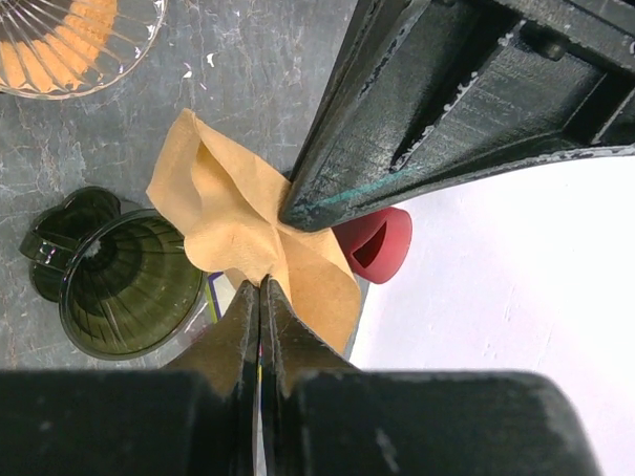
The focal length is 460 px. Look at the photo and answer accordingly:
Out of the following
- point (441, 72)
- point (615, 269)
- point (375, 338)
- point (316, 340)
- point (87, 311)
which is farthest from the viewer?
point (375, 338)

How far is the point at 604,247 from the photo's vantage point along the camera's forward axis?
0.545 meters

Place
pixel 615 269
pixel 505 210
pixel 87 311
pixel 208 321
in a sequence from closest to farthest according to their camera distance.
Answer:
pixel 87 311 → pixel 208 321 → pixel 615 269 → pixel 505 210

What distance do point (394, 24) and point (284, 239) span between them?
6.9cm

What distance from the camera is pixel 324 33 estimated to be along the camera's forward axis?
45.7 cm

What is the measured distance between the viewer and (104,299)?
31.5 cm

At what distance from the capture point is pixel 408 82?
0.380 ft

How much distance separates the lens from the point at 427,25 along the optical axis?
107mm

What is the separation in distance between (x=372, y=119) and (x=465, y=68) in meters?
0.024

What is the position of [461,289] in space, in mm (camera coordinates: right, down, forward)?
(193, 71, 642)

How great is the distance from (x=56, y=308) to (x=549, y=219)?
543 millimetres

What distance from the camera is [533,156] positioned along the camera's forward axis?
125mm

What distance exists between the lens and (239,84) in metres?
0.396

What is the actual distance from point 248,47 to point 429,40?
1.043 ft

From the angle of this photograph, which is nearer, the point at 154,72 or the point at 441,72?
the point at 441,72

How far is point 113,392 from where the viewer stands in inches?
1.24

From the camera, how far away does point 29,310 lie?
1.025 ft

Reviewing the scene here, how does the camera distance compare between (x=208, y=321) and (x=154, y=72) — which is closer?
(x=154, y=72)

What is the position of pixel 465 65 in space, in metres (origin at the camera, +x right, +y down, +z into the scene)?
(0.034, -0.041, 0.111)

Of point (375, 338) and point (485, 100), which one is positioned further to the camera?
point (375, 338)

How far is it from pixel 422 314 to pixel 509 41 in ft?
1.978

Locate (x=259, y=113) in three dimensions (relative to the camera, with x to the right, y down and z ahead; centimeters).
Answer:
(-5.5, -11.7, 42.4)

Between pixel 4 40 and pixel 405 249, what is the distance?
0.359 m
